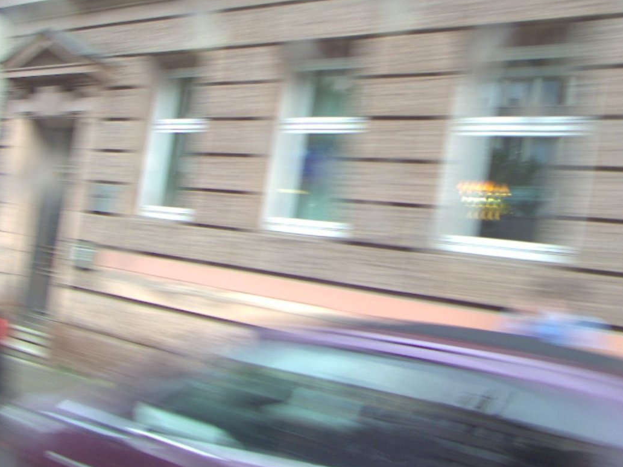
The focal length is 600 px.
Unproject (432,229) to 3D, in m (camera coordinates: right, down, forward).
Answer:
(1.11, -0.03, 5.45)

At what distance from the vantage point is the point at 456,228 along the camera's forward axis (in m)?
5.73

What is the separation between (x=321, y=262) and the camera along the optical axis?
5.95 meters

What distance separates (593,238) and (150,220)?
5.23 meters

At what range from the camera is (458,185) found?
18.9 ft

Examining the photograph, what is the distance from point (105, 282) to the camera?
7.46 metres

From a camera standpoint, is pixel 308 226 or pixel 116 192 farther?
pixel 116 192

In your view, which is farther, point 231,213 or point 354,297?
point 231,213

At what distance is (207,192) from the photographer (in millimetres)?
6961

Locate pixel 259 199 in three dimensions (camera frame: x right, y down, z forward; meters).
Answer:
(-0.57, -0.35, 6.63)

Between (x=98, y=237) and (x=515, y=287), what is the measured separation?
5303 millimetres

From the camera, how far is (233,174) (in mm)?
6736

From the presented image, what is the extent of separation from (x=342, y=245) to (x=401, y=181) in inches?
33.4

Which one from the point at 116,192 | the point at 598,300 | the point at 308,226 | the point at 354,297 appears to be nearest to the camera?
the point at 598,300

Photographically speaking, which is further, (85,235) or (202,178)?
(85,235)

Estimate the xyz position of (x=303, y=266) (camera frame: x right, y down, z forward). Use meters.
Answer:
(-0.09, 0.33, 6.06)

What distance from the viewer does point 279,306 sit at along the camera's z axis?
6136mm

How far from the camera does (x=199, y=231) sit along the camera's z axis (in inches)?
270

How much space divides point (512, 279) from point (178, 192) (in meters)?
5.40

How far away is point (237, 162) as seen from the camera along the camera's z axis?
675cm

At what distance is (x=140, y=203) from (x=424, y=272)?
13.7 feet

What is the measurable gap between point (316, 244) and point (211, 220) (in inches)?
57.2

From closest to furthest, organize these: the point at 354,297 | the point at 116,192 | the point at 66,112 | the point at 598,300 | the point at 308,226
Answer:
1. the point at 598,300
2. the point at 354,297
3. the point at 308,226
4. the point at 116,192
5. the point at 66,112
